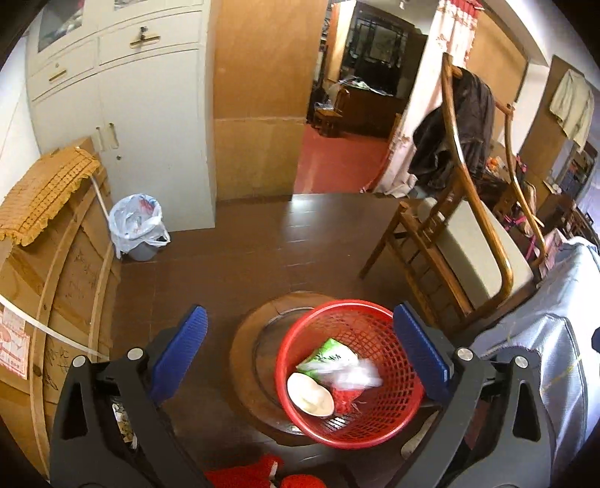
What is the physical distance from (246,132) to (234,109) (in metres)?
0.16

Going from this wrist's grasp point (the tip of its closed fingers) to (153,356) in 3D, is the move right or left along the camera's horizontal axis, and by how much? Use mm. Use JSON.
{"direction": "left", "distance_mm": 52}

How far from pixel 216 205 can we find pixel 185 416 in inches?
42.67

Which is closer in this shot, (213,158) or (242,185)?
(213,158)

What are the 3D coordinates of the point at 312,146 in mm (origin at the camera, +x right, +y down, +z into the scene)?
(130, -1010, 2352)

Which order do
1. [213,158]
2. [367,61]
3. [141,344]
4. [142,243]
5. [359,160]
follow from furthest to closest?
[367,61], [359,160], [213,158], [142,243], [141,344]

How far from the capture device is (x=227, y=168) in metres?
1.30

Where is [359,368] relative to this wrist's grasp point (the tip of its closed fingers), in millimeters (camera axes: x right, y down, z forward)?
(93, 166, 185)

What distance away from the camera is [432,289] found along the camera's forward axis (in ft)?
2.16

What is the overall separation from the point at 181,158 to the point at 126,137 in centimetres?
25.9

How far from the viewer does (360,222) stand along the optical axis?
1411mm

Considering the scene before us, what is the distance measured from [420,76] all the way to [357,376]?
1.65m

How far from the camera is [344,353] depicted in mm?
325

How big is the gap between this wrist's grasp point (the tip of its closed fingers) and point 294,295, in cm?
40.3

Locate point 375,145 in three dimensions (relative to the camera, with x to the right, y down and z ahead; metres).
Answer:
(0.989, -1.249, 2.757)

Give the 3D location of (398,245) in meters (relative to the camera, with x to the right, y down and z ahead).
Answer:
(0.362, 0.019, 0.805)

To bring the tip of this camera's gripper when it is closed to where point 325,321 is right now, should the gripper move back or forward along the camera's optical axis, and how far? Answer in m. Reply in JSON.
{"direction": "forward", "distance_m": 0.203}

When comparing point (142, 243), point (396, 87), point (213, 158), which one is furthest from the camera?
point (396, 87)

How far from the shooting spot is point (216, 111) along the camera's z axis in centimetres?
102.2

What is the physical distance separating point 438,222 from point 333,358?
1.711 ft

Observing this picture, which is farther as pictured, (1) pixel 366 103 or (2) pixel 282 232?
(1) pixel 366 103

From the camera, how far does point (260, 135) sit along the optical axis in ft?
3.98

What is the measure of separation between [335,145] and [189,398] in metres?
2.61

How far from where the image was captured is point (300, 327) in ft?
0.91

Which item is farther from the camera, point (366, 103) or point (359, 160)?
point (366, 103)

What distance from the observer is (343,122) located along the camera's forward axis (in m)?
2.88

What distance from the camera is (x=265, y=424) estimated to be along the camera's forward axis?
1.029 ft
